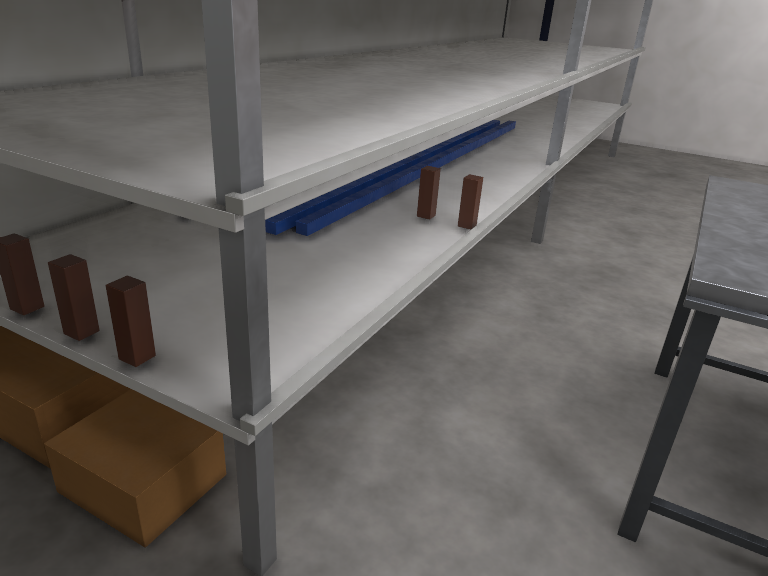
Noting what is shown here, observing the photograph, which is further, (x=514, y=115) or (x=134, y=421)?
(x=514, y=115)

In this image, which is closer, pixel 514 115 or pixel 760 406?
pixel 760 406

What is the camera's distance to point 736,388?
89.84 inches

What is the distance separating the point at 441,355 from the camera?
93.02 inches

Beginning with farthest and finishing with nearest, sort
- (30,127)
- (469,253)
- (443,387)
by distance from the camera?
1. (469,253)
2. (443,387)
3. (30,127)

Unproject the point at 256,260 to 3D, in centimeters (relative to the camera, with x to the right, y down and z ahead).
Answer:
(-23.5, -5.1, 107.2)

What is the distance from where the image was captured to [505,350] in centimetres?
242.5

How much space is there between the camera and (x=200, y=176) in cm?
115.7

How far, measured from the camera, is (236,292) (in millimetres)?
1087

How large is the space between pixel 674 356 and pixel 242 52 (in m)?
2.028

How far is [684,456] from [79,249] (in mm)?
2120

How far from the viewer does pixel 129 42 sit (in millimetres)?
2147

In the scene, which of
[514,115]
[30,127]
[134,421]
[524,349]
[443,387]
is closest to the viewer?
[30,127]

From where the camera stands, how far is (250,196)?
38.55 inches

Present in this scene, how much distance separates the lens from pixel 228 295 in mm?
1101

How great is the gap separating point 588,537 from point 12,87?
7.188 ft

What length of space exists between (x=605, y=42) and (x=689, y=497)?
539.9 centimetres

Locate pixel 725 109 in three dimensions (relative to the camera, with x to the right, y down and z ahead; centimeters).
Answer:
(332.4, -173.7, 565.9)

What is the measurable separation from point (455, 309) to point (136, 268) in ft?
4.682

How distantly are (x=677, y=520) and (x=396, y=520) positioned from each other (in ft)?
2.454

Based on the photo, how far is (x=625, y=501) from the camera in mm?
1728

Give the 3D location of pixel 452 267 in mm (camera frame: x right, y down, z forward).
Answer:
(368, -110, 3127)

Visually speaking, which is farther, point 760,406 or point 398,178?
point 398,178
